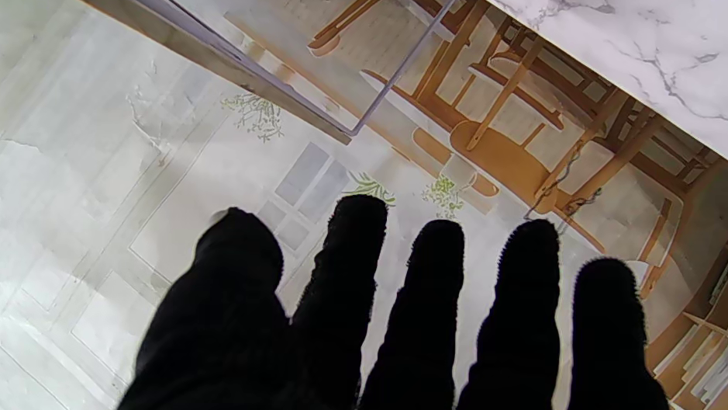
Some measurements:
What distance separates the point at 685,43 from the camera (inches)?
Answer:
9.9 inches.
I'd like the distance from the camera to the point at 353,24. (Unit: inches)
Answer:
24.6 inches.
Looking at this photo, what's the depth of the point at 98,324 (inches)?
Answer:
26.1 inches.
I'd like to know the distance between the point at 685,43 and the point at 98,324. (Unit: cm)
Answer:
78.1 centimeters.
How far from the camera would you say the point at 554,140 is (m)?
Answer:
0.578 meters.
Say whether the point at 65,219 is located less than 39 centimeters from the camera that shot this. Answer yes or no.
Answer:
No.
